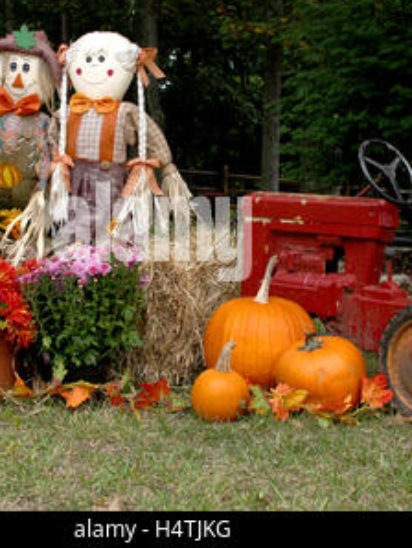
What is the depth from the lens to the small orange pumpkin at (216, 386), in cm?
343.6
